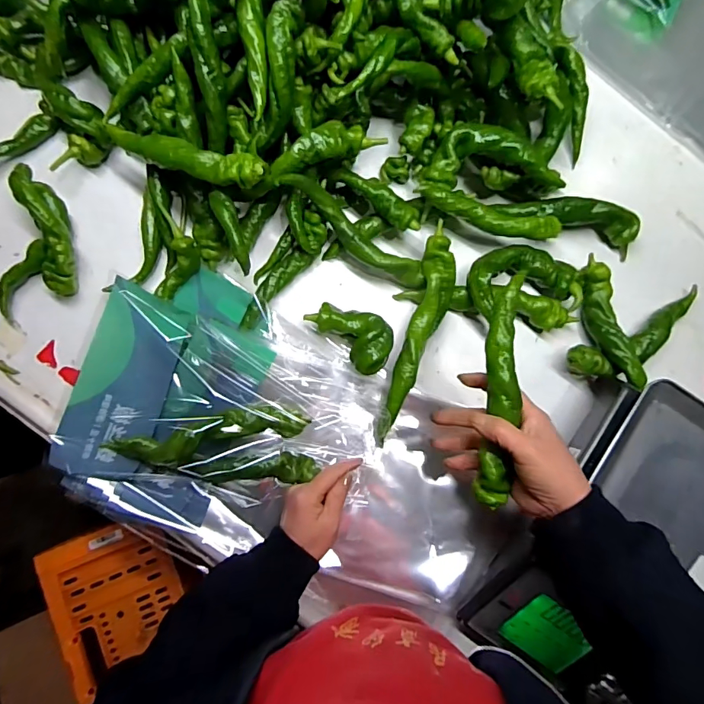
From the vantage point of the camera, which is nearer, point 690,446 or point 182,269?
point 690,446

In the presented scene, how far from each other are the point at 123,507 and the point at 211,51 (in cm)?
51.5

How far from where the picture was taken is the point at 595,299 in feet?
1.86

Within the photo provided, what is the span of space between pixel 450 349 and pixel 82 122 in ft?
1.78

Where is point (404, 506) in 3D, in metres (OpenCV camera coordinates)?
(0.067, 0.199, 0.563)

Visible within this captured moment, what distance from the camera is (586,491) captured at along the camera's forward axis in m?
0.37

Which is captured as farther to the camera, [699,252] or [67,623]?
[67,623]

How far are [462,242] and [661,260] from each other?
0.28m

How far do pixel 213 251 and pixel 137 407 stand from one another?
215mm

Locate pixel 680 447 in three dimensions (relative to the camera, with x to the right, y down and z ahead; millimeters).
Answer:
(344, 100, 458)

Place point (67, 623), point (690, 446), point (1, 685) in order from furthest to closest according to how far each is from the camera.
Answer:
1. point (1, 685)
2. point (67, 623)
3. point (690, 446)

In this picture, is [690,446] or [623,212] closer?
[690,446]

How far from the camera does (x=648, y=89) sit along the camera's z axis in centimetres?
62.8

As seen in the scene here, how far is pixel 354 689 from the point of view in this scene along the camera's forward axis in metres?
0.29

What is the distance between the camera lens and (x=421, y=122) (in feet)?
1.82

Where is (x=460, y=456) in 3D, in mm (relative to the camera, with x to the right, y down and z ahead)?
(110, 106, 444)

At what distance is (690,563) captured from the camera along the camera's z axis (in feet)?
1.49

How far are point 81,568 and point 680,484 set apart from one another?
0.88 metres

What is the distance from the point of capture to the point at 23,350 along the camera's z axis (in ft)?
1.85

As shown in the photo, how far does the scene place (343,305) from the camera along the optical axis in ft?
1.89

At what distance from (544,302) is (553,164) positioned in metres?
0.22

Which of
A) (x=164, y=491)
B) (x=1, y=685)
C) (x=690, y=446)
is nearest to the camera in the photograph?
(x=690, y=446)

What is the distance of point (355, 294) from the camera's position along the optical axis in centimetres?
58.4
